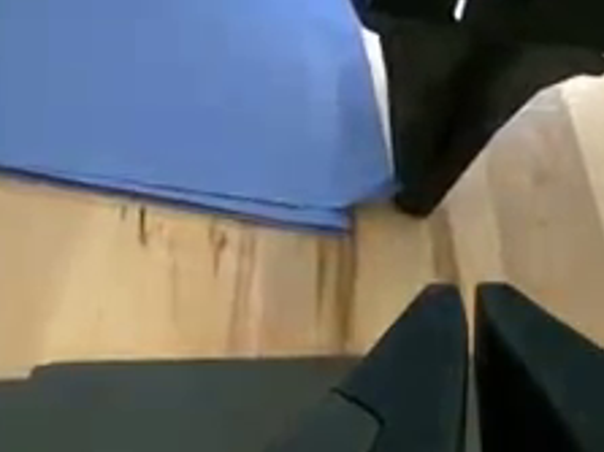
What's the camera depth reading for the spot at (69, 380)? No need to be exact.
about 217 mm
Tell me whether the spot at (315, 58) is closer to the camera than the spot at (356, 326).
no
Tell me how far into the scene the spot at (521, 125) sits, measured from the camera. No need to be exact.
about 348 mm
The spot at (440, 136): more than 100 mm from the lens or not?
yes
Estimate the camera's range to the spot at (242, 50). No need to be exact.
about 322 mm
